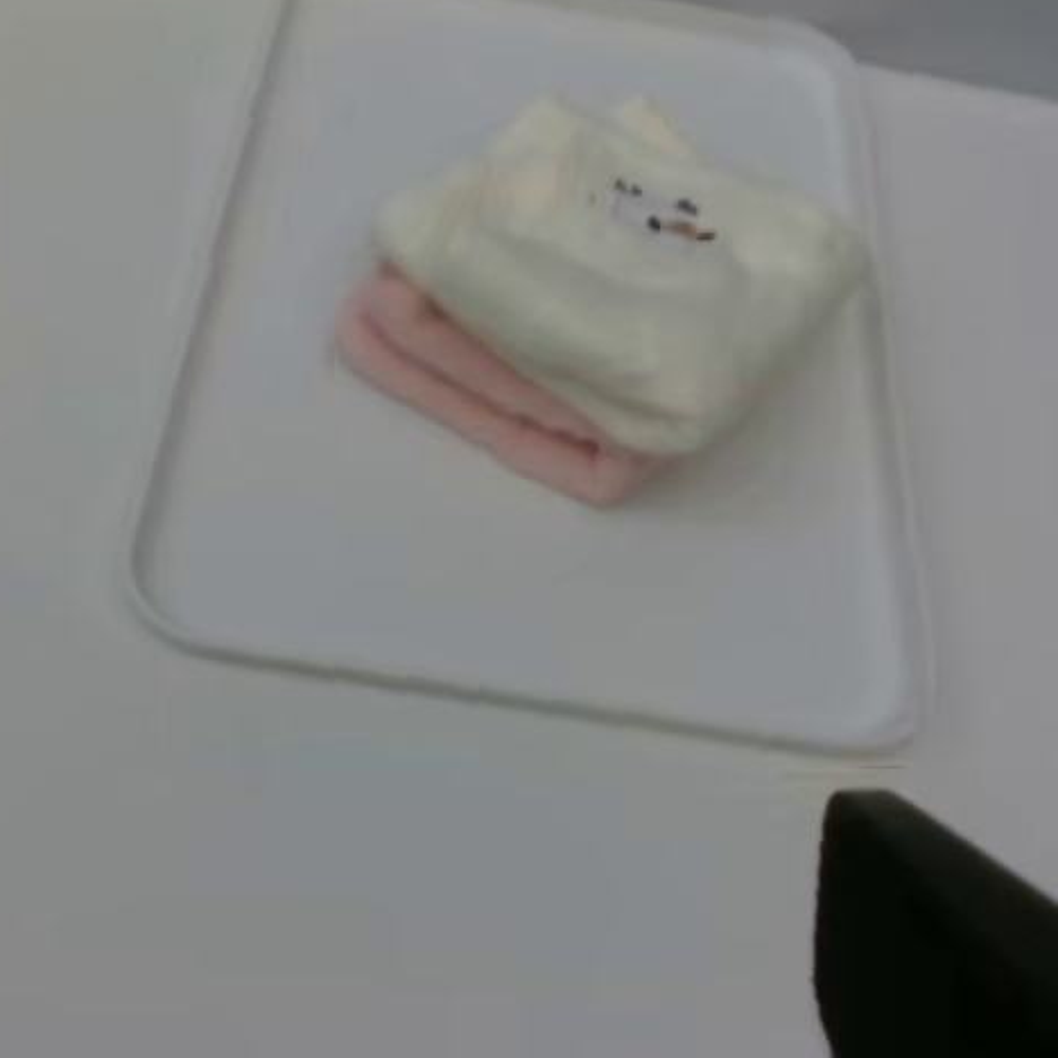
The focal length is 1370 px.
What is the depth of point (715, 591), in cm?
46.7
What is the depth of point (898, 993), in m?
0.10
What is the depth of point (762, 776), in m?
0.44
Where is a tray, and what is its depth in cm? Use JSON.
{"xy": [322, 532], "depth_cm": 46.2}
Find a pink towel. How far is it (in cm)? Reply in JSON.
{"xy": [403, 344], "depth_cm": 47.9}
